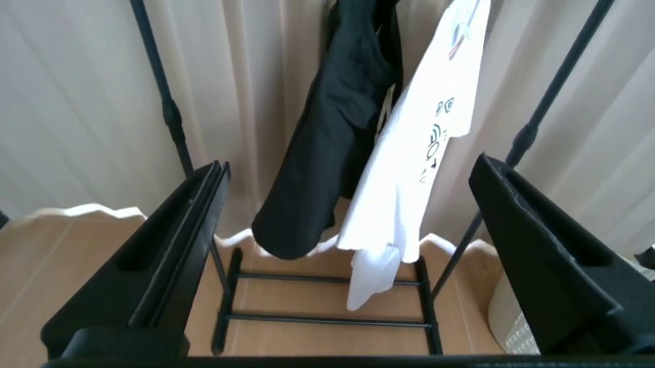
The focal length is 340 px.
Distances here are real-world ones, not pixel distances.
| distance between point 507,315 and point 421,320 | 0.29m |
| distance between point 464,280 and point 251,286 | 0.86m |
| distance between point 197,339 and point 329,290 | 0.51m |
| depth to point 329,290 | 1.30m |
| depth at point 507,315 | 1.09m |
